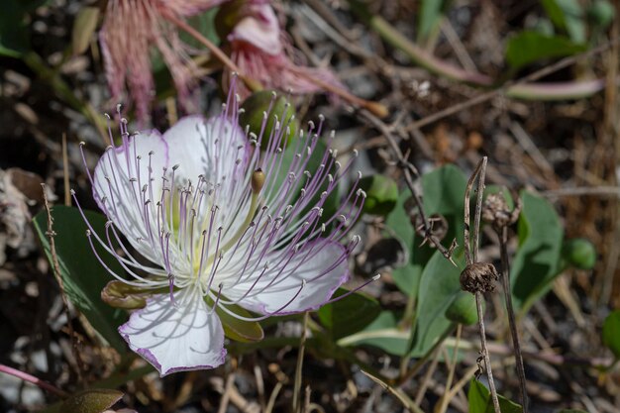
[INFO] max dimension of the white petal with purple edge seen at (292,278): 29 millimeters.
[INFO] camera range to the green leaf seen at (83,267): 287 millimeters.
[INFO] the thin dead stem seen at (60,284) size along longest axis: 46 millimeters.
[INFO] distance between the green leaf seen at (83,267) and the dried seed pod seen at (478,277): 94 millimeters.
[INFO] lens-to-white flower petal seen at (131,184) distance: 285 millimeters.
